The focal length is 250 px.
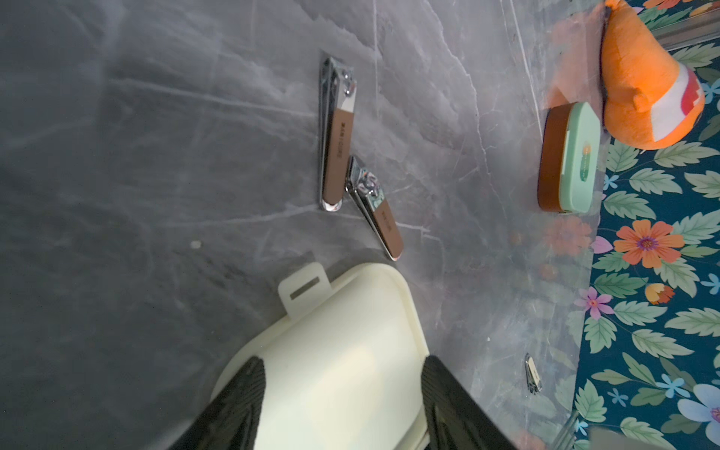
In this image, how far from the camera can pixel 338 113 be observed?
0.103 meters

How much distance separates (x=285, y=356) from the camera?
108mm

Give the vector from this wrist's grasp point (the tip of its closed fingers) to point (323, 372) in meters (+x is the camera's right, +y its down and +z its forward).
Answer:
(-0.012, 0.015, 0.026)

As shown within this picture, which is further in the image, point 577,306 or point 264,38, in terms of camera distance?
point 577,306

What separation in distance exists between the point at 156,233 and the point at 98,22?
0.178 ft

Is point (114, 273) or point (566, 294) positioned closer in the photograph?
point (114, 273)

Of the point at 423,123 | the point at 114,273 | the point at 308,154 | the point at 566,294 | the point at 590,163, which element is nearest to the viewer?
the point at 114,273

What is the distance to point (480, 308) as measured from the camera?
0.716 ft

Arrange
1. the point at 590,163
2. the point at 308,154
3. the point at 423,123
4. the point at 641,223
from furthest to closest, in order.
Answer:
the point at 641,223 > the point at 590,163 > the point at 423,123 > the point at 308,154

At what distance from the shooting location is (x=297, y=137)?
0.103m

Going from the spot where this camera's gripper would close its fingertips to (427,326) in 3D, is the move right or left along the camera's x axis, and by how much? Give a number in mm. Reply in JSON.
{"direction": "right", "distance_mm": 54}

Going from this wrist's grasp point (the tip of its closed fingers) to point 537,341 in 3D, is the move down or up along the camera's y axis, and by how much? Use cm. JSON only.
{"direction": "down", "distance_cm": 9.2}

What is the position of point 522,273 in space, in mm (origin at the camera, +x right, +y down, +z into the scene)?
(190, 48, 273)

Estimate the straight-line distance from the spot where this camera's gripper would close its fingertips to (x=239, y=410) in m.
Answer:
0.039

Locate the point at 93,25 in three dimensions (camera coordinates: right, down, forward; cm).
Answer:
(-6.7, -5.0, 6.6)

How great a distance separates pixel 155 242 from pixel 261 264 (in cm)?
3.4

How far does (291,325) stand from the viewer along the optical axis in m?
0.109

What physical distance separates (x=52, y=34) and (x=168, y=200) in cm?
4.4

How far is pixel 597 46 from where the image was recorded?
0.377 metres

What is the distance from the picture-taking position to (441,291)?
0.586ft

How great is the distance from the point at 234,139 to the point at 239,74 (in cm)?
2.1

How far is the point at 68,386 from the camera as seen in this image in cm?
6.9

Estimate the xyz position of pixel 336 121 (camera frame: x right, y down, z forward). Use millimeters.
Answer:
(-5, -40, 103)

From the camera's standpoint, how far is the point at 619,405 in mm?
514

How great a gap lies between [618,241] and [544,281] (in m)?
0.387

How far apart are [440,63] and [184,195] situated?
15.6 cm

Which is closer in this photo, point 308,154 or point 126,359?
point 126,359
